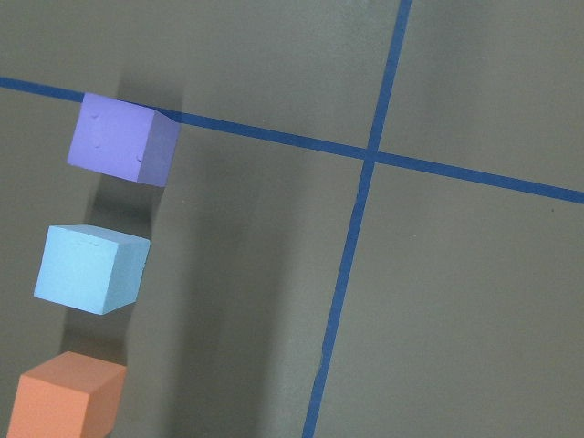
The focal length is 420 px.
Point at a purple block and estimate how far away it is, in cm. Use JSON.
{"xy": [124, 140], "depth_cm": 32.1}
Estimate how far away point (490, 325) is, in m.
0.36
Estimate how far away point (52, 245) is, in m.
0.31
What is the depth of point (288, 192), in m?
0.37
